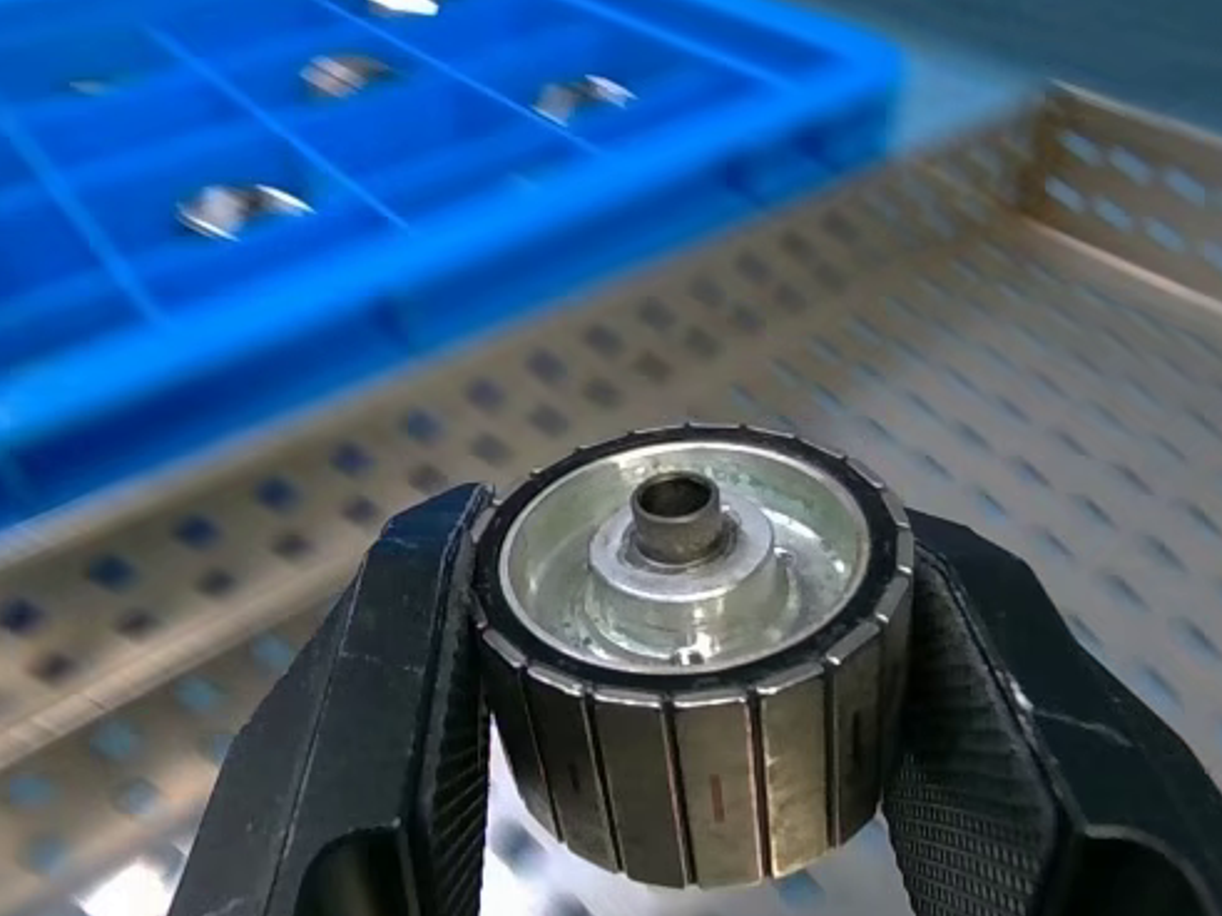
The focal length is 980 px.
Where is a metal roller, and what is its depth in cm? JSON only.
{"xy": [693, 608], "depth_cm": 7.2}
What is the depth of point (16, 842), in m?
0.15
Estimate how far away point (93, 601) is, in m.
0.16
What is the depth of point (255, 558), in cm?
17.8
